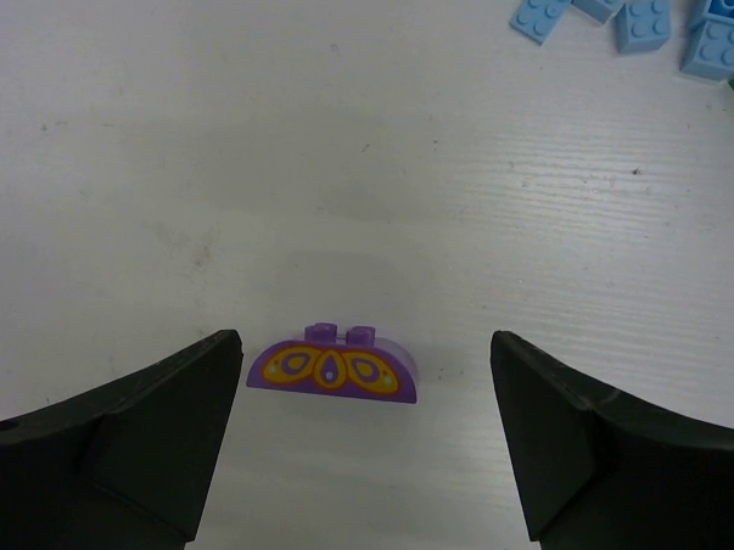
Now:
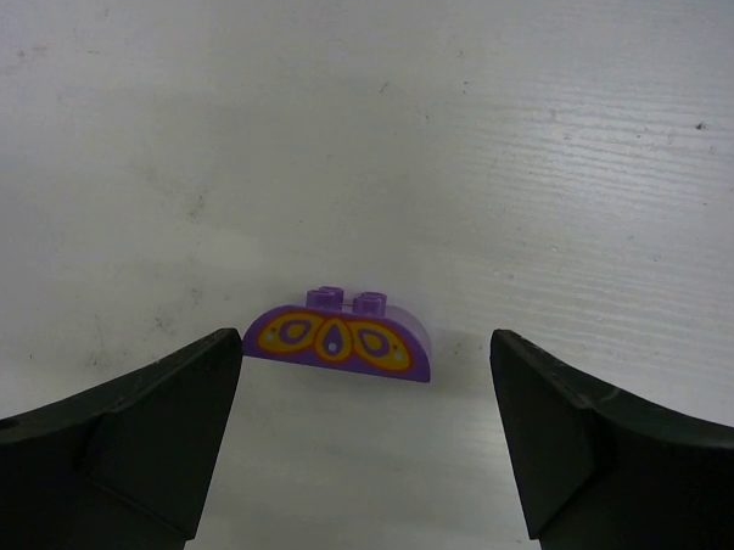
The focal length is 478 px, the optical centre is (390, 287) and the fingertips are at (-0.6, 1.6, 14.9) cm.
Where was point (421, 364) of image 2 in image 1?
[408, 387]
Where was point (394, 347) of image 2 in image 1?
[384, 373]
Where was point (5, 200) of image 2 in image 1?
[26, 255]
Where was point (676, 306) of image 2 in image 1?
[629, 326]
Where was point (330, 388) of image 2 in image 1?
[327, 415]
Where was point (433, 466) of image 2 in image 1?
[424, 483]
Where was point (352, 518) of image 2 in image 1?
[349, 535]
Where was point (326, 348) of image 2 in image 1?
[324, 377]
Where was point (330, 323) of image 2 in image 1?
[326, 354]
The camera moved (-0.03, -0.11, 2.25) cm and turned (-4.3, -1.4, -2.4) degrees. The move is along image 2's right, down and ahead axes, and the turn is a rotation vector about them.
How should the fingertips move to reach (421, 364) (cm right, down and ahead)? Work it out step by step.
Match in image 1: (408, 387)
Lens distortion: small
With the camera's turn undone = (408, 387) rotated by (4.3, 1.4, 2.4) degrees = (416, 351)
Parallax in y = 351 - 364 = -13 px
Pixels from centre = 351 - 287 = 64 px
Depth = (focal length · move down - pixels from centre · move ahead) / parallax = (478 · (-0.11) - 64 · 2.25) / (-13) = (-52.58 - 144) / (-13) = -196.58 / (-13) = 15.1 cm
Right of the camera = (x - centre x) · depth / focal length = (421 - 390) · 15.1 / 478 = 1.0 cm
Down from the camera = (y - centre y) · depth / focal length = (364 - 287) · 15.1 / 478 = 2.4 cm
Offset = (right, down, depth) - fingertips = (1.0, 2.4, 15.1) - (-0.6, 1.6, 14.9) = (1.6, 0.8, 0.2) cm
Would the fingertips close on that exact spot? yes
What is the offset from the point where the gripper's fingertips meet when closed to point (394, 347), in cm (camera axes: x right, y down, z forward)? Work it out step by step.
Match in image 1: (384, 373)
Lens distortion: small
With the camera's turn undone = (384, 373) rotated by (4.3, 1.4, 2.4) degrees = (393, 336)
Parallax in y = 336 - 347 = -11 px
Pixels from centre = 336 - 287 = 49 px
Depth = (focal length · move down - pixels from centre · move ahead) / parallax = (478 · (-0.11) - 49 · 2.25) / (-11) = (-52.58 - 110.25) / (-11) = -162.83 / (-11) = 14.8 cm
Right of the camera = (x - centre x) · depth / focal length = (394 - 390) · 14.8 / 478 = 0.1 cm
Down from the camera = (y - centre y) · depth / focal length = (347 - 287) · 14.8 / 478 = 1.9 cm
Offset = (right, down, depth) - fingertips = (0.1, 1.9, 14.8) - (-0.6, 1.6, 14.9) = (0.7, 0.3, -0.1) cm
Would the fingertips close on that exact spot? yes
